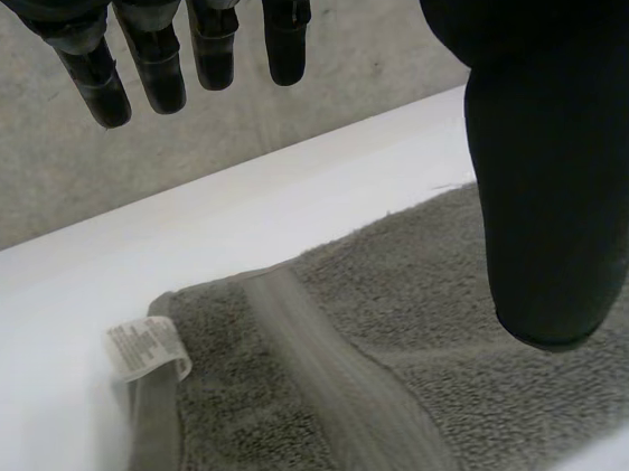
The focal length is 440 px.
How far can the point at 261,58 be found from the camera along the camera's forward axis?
0.62 metres

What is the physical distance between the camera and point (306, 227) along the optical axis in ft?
1.49

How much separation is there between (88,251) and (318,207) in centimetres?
26.6

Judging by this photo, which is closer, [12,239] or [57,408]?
[57,408]

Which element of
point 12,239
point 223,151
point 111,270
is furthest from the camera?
point 223,151

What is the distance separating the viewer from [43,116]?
1.679 ft

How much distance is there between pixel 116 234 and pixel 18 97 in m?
0.19

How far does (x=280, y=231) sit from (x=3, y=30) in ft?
1.23

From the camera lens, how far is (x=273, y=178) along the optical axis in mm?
578

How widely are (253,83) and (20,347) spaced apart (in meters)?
0.44

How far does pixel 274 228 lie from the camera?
46.5cm

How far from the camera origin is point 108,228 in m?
0.53

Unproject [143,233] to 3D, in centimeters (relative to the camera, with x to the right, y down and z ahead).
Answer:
(-20.0, -0.2, 50.7)

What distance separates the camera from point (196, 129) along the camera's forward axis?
1.981ft

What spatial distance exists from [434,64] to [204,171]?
441mm

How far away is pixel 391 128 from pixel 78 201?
45.0 cm

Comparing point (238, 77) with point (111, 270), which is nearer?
point (111, 270)

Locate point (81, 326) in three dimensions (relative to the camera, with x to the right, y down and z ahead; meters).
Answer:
(-0.205, 0.080, 0.376)

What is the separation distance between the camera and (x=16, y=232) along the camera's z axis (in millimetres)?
532

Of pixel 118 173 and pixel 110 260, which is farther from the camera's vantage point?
pixel 118 173

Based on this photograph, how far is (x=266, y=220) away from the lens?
0.48 metres

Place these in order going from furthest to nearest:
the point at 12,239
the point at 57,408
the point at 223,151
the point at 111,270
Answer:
the point at 223,151 → the point at 12,239 → the point at 111,270 → the point at 57,408

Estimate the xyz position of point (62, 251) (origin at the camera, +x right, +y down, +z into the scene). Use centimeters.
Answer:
(-29.4, 1.8, 50.1)
